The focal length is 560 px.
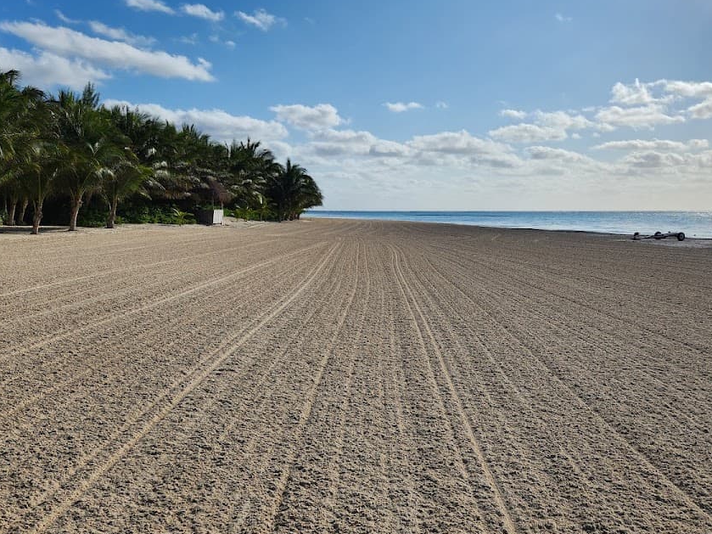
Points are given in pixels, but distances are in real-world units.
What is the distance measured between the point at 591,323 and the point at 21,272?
436 inches

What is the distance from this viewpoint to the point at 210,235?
29874mm

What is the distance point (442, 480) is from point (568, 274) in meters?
12.1

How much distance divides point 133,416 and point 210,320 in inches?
141

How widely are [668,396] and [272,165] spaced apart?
202 feet

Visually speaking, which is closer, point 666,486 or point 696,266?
point 666,486

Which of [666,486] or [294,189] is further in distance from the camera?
[294,189]

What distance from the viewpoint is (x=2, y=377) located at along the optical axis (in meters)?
5.05

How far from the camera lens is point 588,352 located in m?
6.25

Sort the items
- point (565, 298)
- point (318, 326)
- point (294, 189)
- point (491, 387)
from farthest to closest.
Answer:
point (294, 189) → point (565, 298) → point (318, 326) → point (491, 387)

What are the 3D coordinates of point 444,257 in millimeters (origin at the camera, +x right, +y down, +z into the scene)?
(3139, -319, 19729)

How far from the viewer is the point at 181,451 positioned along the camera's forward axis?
11.9ft

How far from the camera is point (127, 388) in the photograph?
4862 millimetres

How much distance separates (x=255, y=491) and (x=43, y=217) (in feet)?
117

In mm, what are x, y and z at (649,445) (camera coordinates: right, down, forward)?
(2008, 1219, 3713)

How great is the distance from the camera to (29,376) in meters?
5.10

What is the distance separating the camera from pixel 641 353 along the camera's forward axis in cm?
620

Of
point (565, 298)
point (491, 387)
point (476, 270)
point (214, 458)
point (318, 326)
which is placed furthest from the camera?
point (476, 270)

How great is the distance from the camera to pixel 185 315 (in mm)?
8071

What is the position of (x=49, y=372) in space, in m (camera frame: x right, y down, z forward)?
(-2.75, 0.95, 5.24)

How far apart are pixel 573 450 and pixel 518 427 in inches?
19.0

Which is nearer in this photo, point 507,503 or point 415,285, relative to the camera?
point 507,503

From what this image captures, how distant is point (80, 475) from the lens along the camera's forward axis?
3.28 meters
